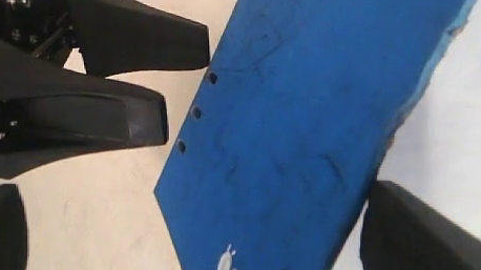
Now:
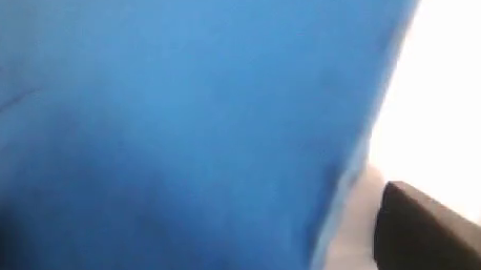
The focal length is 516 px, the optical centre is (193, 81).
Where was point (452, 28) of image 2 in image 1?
out of view
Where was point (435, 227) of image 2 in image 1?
on the gripper
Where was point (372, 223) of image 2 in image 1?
on the gripper
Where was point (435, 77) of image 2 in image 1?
out of view
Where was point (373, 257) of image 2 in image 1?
on the gripper
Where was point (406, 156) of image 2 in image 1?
out of view
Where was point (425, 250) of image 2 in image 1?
on the gripper
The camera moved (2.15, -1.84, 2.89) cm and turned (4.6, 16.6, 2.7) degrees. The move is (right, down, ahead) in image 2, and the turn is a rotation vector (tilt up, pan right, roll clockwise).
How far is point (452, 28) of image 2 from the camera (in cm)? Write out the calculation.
In image 1: out of view, so can't triangulate
Estimated depth ~ 13.7 cm
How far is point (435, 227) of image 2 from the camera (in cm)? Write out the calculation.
In image 1: it moves with the camera, so can't triangulate
Estimated depth ~ 9.0 cm
